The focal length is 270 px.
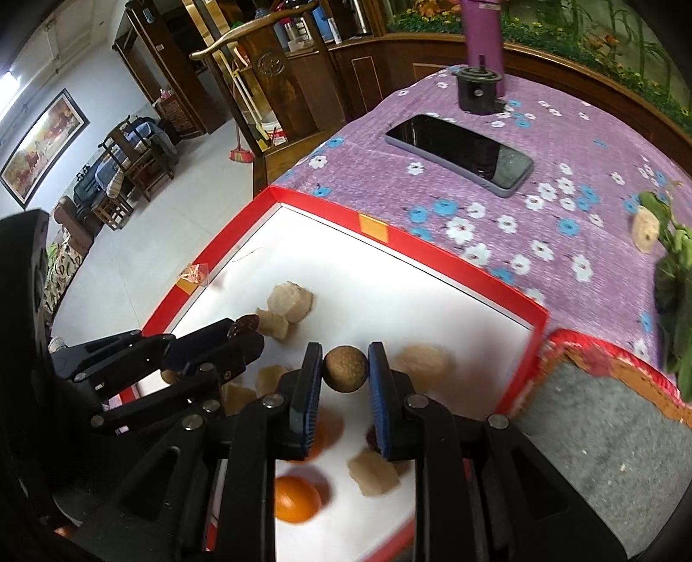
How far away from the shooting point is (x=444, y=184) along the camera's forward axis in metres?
0.224

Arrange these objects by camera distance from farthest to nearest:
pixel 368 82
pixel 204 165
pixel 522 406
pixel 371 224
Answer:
pixel 204 165 > pixel 368 82 > pixel 371 224 > pixel 522 406

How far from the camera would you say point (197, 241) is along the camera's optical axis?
62.32 inches

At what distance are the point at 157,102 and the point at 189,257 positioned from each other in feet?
10.755

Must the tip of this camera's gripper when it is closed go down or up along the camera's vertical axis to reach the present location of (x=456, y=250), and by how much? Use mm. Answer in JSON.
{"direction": "up", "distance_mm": 63}

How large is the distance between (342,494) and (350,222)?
193mm

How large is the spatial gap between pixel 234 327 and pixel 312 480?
0.356 feet

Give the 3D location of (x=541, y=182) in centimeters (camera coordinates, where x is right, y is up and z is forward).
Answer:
(19.8, 10.3, 19.7)

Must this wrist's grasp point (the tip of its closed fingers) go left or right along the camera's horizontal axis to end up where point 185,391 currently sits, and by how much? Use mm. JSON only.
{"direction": "left", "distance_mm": 67}

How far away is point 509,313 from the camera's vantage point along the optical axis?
5.80 inches

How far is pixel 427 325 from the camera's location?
0.164m

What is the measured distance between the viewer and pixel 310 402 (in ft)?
0.259

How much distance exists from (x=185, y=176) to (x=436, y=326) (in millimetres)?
2945

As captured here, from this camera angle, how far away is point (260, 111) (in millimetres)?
1590

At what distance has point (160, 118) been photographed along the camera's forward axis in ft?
9.133

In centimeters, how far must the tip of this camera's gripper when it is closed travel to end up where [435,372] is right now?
4.9

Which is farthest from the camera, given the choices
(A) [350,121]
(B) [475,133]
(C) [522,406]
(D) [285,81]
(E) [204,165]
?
(E) [204,165]

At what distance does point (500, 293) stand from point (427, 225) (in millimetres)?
88

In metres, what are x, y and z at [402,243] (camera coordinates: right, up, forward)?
(0.041, 0.029, 0.181)

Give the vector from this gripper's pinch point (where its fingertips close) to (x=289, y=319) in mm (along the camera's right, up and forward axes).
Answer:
(-37, 13, 48)

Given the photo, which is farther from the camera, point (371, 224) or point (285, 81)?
point (285, 81)

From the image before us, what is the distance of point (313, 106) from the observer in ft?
2.583

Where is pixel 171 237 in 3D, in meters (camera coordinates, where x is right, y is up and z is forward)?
(-1.336, 0.367, 1.733)

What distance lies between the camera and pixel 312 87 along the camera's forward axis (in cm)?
73.0

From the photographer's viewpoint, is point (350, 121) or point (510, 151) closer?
point (510, 151)

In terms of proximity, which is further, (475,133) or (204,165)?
(204,165)

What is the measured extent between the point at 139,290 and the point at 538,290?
2190mm
